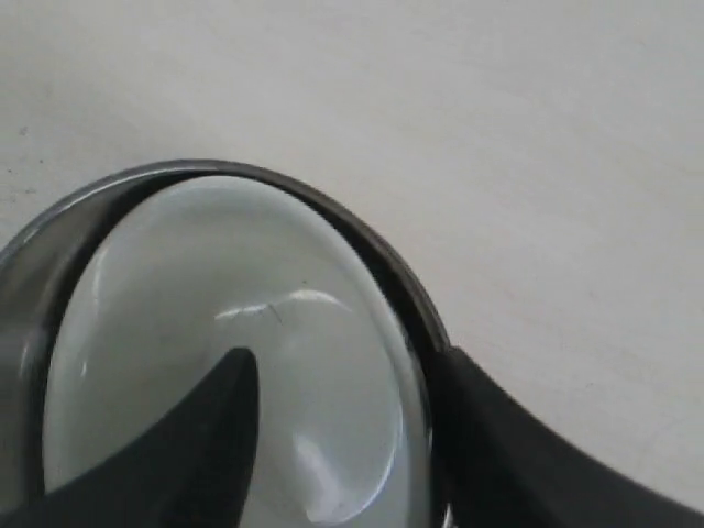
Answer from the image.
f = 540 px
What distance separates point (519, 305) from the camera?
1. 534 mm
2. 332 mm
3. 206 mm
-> 3
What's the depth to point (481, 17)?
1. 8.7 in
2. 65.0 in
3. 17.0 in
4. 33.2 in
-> 1
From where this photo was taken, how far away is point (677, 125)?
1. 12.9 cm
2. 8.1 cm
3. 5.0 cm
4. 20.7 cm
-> 4
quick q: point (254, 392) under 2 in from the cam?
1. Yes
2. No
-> 2
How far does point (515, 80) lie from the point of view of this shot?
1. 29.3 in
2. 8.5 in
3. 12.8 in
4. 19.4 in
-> 2
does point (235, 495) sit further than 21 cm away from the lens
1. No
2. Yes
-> 1
